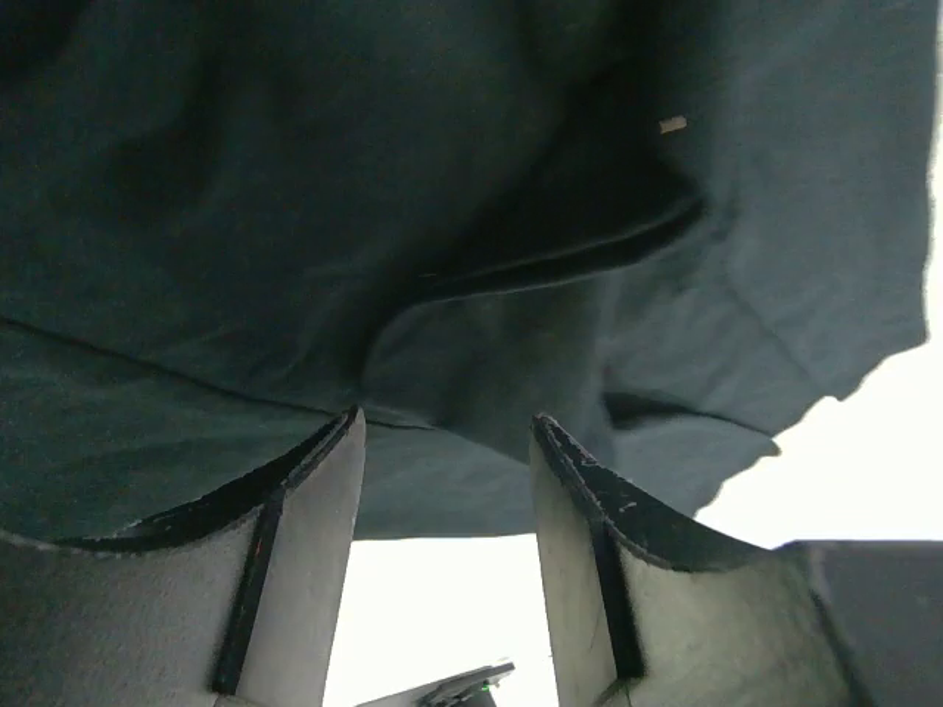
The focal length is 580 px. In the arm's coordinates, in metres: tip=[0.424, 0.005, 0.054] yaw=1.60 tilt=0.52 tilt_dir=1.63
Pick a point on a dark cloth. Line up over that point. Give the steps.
Dark cloth: at (283, 214)
Going straight down, the gripper lands at: (391, 338)
Gap right in the image ≈ -0.021 m
Gap up in the image ≈ 0.052 m
Image right, in the arm's axes = (cos(yaw), sin(yaw)) = (cos(1.60), sin(1.60)) = (-0.029, 1.000)
Image up, in the arm's axes = (-sin(yaw), cos(yaw)) = (-1.000, -0.029)
Move = gap right · image right + gap up · image up = -0.021 · (-0.029, 1.000) + 0.052 · (-1.000, -0.029) = (-0.051, -0.023) m
Goal = tip + move = (0.424, 0.005) + (-0.051, -0.023) = (0.373, -0.018) m
Length of the move = √((-0.051)² + (-0.023)²) = 0.056 m
Lined up to begin with (within 0.02 m)? 0.056 ≥ 0.02, so no
